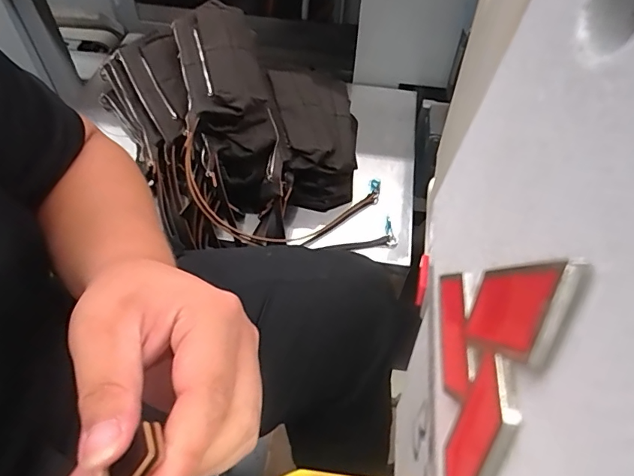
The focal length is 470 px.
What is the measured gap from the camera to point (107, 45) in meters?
1.523

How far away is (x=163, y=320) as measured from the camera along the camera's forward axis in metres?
0.212

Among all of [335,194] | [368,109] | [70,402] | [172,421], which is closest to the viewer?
[172,421]

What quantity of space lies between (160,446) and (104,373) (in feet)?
0.136

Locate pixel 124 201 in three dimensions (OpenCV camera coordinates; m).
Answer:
(-0.142, -0.027, 0.345)

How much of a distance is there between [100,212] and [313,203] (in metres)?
0.501

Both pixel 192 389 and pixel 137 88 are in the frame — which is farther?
pixel 137 88

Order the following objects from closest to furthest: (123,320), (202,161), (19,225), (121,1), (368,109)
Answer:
(123,320) → (19,225) → (202,161) → (368,109) → (121,1)

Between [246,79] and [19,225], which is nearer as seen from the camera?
[19,225]

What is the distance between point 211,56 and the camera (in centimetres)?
74.8

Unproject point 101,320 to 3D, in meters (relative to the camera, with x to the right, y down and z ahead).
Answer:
(-0.096, 0.037, 0.210)

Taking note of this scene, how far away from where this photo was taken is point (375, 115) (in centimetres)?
100.3

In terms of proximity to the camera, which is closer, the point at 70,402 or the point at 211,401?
the point at 211,401

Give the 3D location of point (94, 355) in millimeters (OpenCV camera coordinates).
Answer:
(-94, 50, 198)

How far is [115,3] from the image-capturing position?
1.496 meters

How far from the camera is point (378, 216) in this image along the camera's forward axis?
2.655 ft

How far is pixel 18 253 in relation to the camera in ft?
0.988

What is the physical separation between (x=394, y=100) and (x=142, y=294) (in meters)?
0.883

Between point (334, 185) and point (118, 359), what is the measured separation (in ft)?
2.006

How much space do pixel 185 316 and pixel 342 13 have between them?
1.381 metres

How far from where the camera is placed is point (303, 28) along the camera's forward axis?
140.7 centimetres

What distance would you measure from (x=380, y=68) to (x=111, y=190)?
0.843 meters

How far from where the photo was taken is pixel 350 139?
2.689ft
